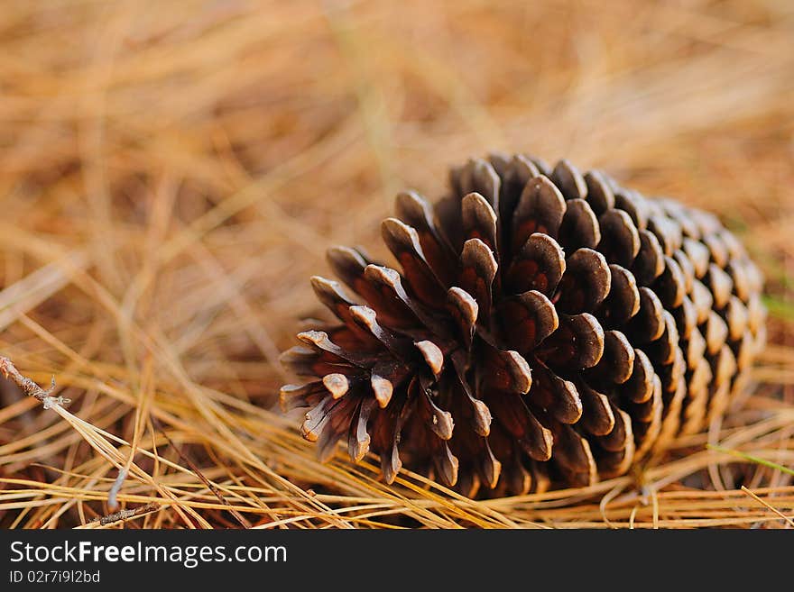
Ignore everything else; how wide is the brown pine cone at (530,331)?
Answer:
67 mm
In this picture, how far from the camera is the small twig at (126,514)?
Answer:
207 mm
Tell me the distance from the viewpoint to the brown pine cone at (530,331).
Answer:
207 mm
